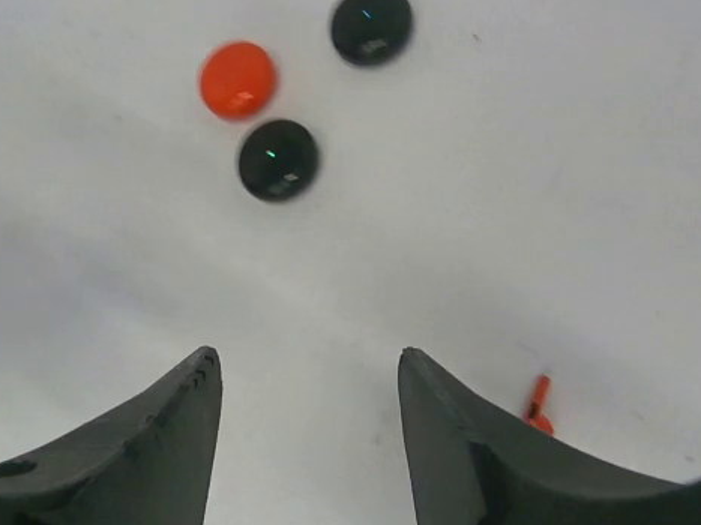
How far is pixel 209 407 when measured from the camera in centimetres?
12.8

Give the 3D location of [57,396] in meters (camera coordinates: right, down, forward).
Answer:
(-0.184, 0.084, 0.352)

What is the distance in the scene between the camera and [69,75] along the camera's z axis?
0.41m

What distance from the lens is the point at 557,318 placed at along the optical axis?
294 mm

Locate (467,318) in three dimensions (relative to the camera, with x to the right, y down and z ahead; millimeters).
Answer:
(60, 29, 304)

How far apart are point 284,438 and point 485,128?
0.662 feet

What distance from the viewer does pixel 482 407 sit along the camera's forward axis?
0.337ft

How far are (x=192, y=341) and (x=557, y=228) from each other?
0.692 ft

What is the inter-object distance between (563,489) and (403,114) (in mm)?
301

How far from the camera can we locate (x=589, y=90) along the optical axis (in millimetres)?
318

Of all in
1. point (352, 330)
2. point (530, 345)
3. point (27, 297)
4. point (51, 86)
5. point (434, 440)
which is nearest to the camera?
point (434, 440)

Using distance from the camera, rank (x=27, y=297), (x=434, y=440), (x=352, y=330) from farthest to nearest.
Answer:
(x=27, y=297) > (x=352, y=330) > (x=434, y=440)

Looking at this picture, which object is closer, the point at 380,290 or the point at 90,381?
the point at 380,290

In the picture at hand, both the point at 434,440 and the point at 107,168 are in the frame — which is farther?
the point at 107,168

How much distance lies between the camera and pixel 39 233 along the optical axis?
387 millimetres

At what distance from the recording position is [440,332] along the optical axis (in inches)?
12.04

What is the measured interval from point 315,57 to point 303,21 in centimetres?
2.8

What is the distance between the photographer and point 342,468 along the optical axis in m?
0.30

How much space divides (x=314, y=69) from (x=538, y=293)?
18.9 centimetres

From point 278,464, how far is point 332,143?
0.608 ft

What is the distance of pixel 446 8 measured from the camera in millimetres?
352

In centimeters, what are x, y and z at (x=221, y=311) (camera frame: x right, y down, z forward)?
(-7.6, 2.9, 33.9)

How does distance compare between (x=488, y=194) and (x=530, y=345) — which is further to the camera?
(x=488, y=194)
